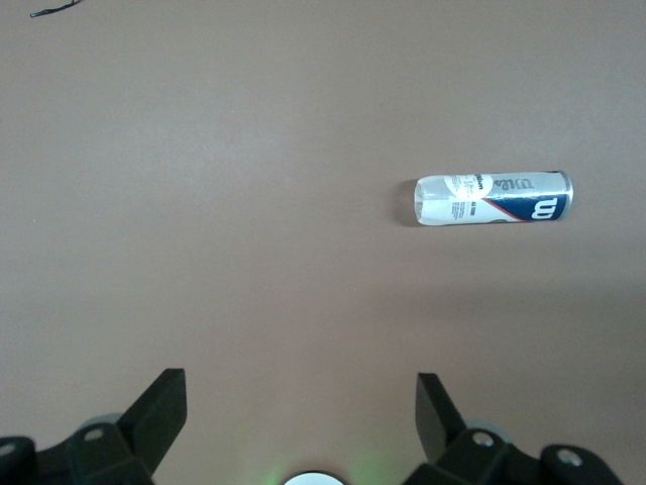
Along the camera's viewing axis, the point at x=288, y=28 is 0.60 metres out.
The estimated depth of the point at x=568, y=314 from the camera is 0.66 metres.
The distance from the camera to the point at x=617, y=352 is 0.66 metres.
